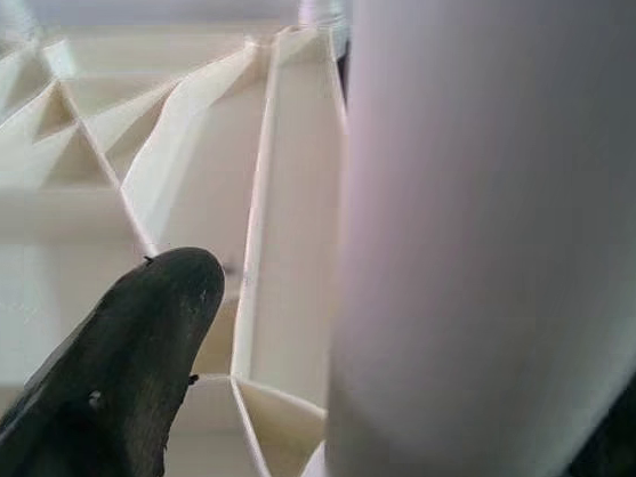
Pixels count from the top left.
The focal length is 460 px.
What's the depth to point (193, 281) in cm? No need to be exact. 8
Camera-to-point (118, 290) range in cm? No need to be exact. 8
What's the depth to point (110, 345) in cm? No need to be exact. 6
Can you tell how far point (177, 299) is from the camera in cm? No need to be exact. 8
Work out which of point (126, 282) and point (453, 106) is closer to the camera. point (453, 106)
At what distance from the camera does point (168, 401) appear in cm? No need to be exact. 7
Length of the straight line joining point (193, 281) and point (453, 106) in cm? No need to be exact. 6
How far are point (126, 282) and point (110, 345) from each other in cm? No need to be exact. 2
